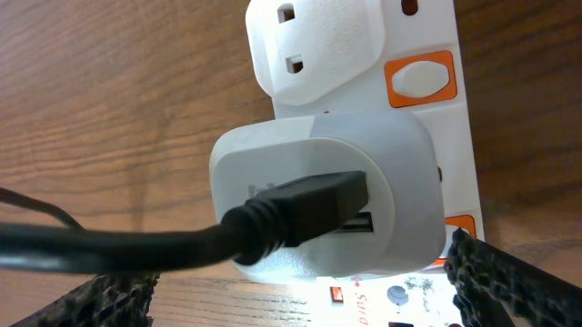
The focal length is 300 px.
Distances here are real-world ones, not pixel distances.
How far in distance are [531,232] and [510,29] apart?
0.239ft

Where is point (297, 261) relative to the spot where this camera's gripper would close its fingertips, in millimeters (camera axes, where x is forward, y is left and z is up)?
(-16, -3, 8)

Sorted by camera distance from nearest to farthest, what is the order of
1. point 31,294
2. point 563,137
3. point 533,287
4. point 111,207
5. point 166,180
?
point 533,287 → point 563,137 → point 166,180 → point 111,207 → point 31,294

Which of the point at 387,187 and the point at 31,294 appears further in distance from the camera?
the point at 31,294

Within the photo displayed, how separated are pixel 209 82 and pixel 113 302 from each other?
0.359 feet

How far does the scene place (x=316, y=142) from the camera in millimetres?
74

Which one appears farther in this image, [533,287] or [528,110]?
[528,110]

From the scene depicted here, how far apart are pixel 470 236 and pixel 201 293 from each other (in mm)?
149

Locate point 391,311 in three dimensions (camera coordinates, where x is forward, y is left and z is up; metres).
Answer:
(0.103, -0.036, -0.052)

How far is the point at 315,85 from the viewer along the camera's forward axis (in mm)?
102

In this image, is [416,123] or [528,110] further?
[528,110]

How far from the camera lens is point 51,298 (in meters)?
0.248

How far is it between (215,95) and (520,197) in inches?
5.49

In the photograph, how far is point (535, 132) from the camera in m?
0.102

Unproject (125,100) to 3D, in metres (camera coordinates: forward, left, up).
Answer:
(0.180, 0.100, 0.038)

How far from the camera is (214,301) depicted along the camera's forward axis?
0.567 ft

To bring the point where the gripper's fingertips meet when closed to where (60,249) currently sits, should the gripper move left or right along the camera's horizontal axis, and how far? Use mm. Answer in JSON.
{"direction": "left", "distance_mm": 23}

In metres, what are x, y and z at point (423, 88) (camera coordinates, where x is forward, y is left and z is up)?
(0.093, -0.043, 0.023)

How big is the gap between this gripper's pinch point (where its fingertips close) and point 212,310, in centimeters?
10.6

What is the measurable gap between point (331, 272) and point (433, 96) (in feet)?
0.205

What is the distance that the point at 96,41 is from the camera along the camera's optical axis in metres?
0.185

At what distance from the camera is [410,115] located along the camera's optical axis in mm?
74

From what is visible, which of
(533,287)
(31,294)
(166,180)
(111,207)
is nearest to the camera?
(533,287)

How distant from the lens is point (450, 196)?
9.5 centimetres

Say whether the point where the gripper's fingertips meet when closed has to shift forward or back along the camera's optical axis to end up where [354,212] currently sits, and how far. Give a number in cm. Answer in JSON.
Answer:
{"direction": "back", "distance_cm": 3.7}

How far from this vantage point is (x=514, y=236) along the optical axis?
108 millimetres

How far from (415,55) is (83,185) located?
8.88 inches
